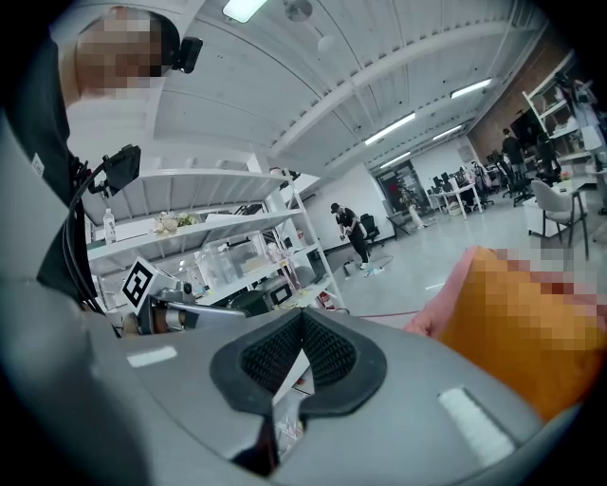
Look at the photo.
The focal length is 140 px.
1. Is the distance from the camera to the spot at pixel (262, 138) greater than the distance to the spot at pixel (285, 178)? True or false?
True.
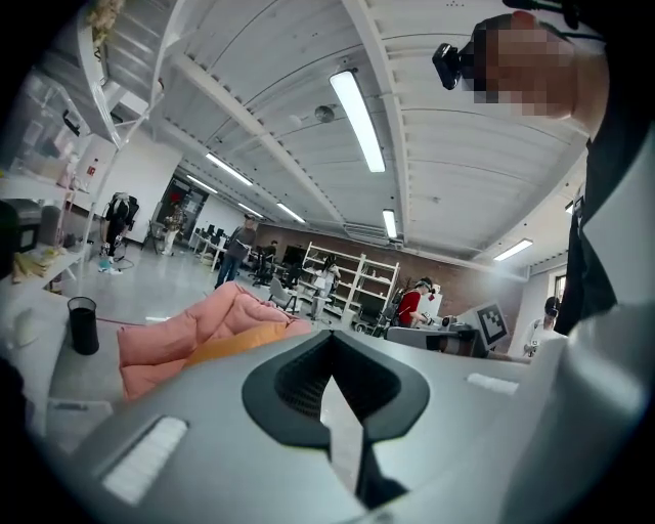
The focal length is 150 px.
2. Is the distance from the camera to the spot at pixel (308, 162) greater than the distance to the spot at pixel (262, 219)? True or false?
False.
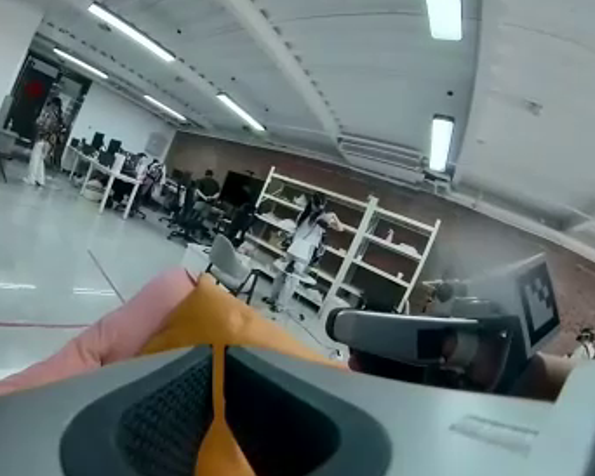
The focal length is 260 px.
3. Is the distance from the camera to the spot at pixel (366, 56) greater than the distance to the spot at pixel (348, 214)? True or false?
False.
